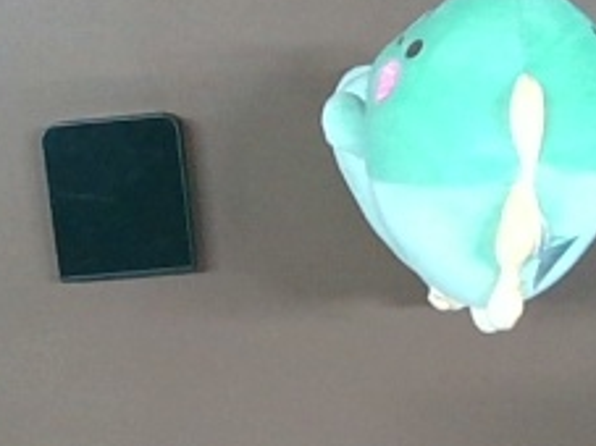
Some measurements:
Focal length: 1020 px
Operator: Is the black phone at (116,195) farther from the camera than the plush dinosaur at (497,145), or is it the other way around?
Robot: black phone
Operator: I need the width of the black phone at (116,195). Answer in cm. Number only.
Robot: 7.4
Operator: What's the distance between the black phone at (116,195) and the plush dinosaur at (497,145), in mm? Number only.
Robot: 247
